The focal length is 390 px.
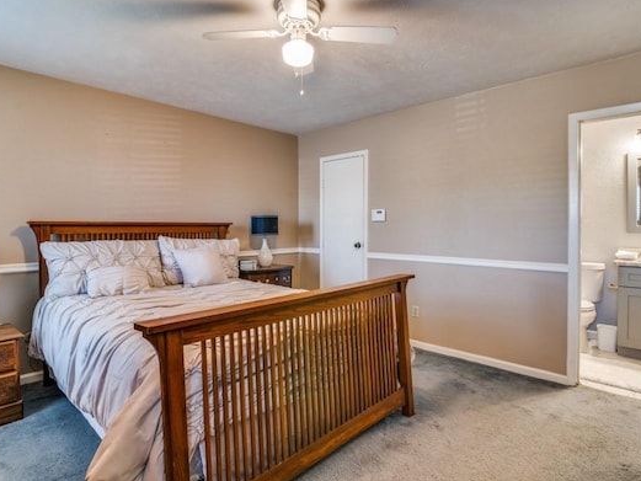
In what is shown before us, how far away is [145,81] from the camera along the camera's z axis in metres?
3.09

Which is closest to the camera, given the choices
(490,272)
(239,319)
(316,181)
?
(239,319)

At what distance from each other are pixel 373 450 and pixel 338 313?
2.57ft

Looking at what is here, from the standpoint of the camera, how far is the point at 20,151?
2.86m

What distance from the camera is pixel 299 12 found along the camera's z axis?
1820 mm

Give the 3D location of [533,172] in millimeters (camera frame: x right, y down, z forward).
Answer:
(1737, -556, 3241)

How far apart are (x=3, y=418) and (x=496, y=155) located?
4.12 metres

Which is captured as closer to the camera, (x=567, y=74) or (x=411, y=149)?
(x=567, y=74)

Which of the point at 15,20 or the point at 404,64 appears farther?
the point at 404,64

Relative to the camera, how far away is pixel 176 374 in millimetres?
1399

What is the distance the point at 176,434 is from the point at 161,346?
1.13 ft

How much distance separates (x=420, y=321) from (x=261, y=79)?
9.03ft

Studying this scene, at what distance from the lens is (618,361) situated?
12.2 ft

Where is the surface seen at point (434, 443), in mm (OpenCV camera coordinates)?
(646, 1154, 2247)

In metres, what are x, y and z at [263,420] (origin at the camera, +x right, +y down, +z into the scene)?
(-0.26, 0.80, 1.73)

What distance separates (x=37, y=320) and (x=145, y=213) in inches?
50.5

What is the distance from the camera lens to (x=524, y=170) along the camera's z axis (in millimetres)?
3285

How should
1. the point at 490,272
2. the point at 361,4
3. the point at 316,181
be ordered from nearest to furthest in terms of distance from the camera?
the point at 361,4
the point at 490,272
the point at 316,181

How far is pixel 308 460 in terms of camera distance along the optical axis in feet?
6.22

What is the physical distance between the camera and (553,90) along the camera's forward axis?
3.12 meters

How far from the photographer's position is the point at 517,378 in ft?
10.7

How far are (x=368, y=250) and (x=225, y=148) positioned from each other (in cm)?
197

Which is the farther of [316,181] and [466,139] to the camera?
[316,181]
